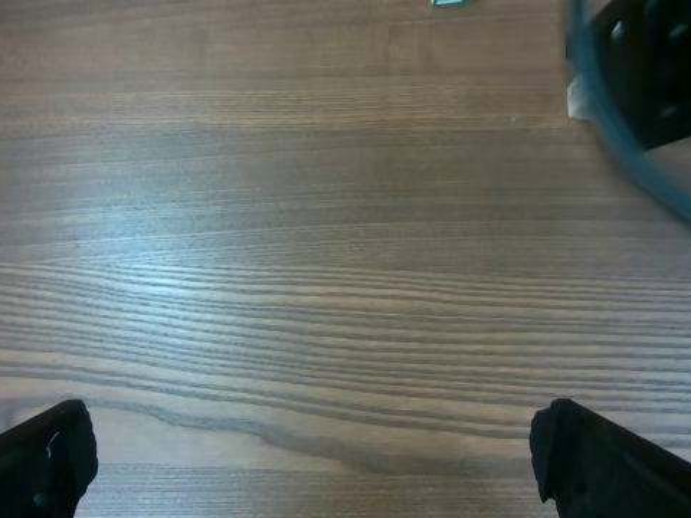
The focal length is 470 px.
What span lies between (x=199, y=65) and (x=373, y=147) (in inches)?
6.90

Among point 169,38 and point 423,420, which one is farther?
point 169,38

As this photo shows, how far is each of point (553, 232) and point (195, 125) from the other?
30.8cm

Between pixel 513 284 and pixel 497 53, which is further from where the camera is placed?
pixel 497 53

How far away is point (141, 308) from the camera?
366mm

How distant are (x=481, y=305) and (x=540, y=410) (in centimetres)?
8.5

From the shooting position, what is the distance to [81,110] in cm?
40.5

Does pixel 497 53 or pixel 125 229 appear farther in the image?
pixel 497 53

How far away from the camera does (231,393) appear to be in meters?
0.350

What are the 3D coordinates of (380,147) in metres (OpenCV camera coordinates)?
(0.029, -0.092, 0.389)

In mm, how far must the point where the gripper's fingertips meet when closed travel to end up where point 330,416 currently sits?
264

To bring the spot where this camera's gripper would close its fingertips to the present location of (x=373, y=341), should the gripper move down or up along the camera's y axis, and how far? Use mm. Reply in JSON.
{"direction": "down", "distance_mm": 29}

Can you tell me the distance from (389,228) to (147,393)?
0.749 ft

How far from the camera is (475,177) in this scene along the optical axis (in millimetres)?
382

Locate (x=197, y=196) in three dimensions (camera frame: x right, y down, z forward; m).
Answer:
(-0.123, -0.052, 0.384)

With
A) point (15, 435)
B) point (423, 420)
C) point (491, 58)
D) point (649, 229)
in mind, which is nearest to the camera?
point (15, 435)

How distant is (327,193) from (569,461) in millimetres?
312

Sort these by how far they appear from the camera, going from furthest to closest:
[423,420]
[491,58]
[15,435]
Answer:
1. [491,58]
2. [423,420]
3. [15,435]

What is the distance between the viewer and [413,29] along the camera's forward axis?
41.3 cm

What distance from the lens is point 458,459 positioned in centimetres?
33.7

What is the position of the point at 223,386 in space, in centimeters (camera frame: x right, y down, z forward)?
(-9.3, 9.7, 35.2)

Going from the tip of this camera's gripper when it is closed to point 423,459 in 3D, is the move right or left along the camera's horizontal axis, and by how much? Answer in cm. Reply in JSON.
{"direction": "right", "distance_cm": 6.2}

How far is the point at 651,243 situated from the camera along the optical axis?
36.7cm

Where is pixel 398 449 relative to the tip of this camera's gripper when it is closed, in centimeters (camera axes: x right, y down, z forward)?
(4.4, 10.4, 24.4)

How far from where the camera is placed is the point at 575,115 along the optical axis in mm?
391

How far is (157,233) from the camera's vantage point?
37.8 centimetres

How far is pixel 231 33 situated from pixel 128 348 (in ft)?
0.949
